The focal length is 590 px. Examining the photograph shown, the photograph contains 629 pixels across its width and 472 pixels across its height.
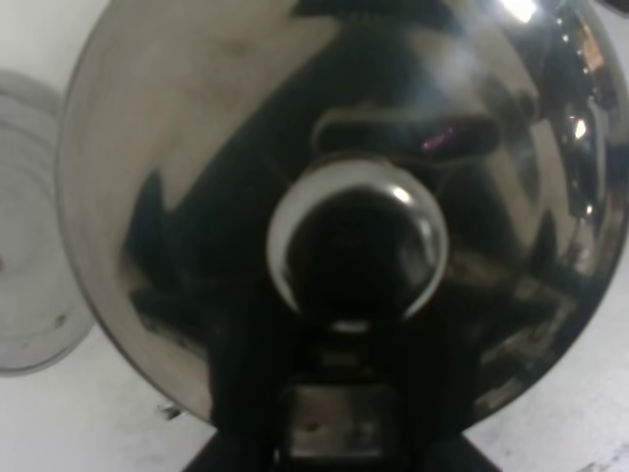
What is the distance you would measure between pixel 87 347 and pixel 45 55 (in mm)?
97

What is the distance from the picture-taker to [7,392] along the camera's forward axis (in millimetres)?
222

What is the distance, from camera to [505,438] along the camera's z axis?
178 mm

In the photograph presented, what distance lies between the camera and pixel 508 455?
0.179 m

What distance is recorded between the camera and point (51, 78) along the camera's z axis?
18.9 centimetres

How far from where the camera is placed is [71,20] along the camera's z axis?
0.185m

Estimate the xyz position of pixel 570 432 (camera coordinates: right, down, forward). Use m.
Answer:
(0.072, 0.055, 0.174)

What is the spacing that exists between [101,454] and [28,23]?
0.149 meters

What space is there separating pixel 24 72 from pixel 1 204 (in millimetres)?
44

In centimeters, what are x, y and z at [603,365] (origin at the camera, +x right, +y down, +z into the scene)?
(7.9, 3.5, 16.7)

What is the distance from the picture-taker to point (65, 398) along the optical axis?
21.6 centimetres

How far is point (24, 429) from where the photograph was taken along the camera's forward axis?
22.4 centimetres

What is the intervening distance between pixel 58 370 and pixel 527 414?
6.24 inches

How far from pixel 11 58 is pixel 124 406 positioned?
121 mm

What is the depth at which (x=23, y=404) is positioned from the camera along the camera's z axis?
22.2 centimetres

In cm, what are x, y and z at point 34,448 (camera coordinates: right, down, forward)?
(-10.6, 7.8, 22.4)

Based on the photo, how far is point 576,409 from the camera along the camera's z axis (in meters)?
0.172

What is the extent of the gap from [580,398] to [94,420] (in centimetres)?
16.2
